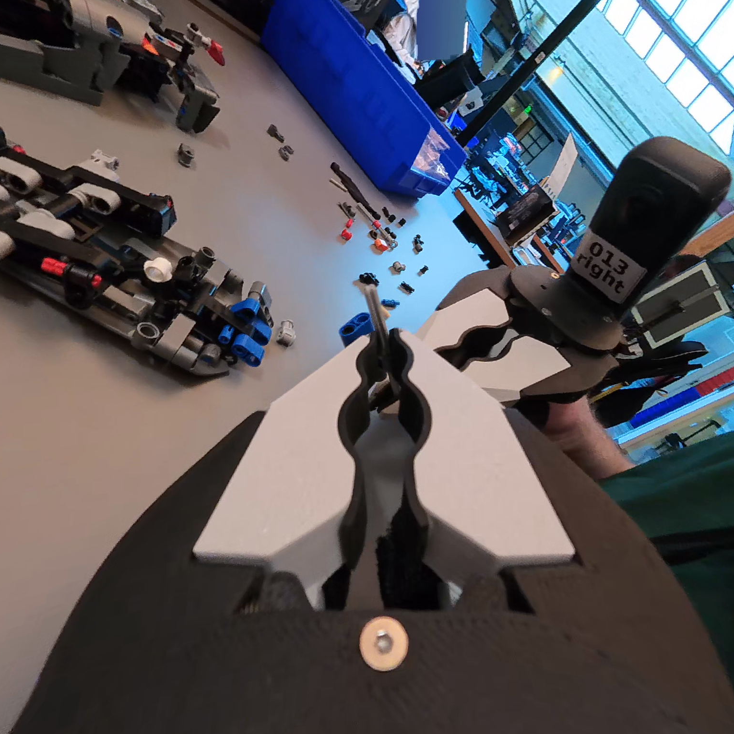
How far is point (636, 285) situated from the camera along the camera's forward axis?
0.667 feet

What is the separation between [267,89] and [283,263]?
1.033ft

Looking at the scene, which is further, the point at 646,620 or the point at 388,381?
the point at 388,381

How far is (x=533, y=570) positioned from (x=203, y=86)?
0.336 meters

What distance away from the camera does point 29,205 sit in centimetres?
15.4

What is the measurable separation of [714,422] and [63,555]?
15.652 feet

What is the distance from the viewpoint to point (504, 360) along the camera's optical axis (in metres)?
0.183

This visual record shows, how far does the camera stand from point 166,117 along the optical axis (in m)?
0.277

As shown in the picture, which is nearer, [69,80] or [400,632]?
[400,632]

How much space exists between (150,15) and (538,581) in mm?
391

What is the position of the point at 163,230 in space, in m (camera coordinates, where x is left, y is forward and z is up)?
(0.089, 0.179, 0.060)

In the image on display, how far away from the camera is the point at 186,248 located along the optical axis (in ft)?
0.646

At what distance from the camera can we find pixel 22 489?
113mm

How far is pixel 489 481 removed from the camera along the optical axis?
2.92 inches

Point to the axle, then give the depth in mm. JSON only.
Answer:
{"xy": [376, 313], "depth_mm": 134}

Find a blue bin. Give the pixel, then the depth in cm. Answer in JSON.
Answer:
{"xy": [349, 79], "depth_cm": 51.0}

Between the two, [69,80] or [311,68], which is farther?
[311,68]

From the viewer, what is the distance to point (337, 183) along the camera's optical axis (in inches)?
17.17

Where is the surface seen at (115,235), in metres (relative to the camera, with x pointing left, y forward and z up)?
(0.111, 0.181, 0.058)
